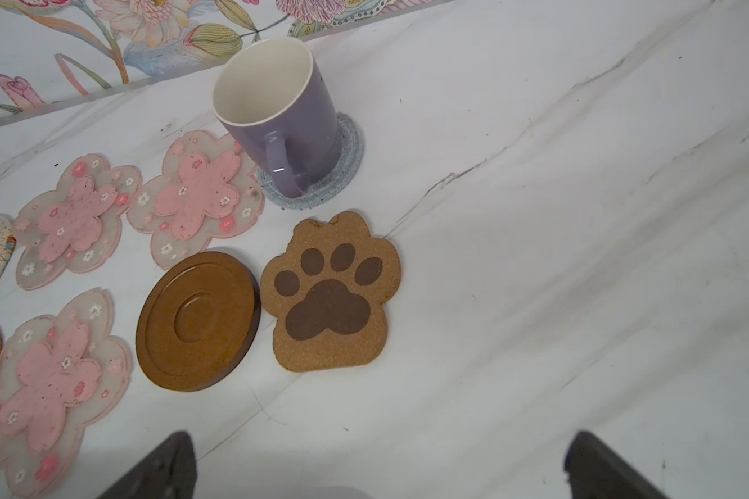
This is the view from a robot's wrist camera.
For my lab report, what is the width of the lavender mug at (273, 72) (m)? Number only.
0.077
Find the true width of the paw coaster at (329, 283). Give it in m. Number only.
0.113
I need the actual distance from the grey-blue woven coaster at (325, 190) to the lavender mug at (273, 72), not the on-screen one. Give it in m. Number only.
0.102
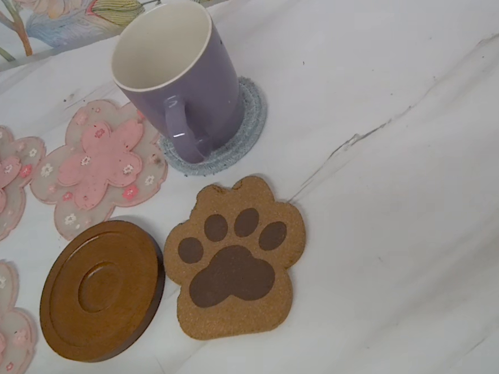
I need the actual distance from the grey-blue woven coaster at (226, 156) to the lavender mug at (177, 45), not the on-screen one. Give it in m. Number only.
0.095
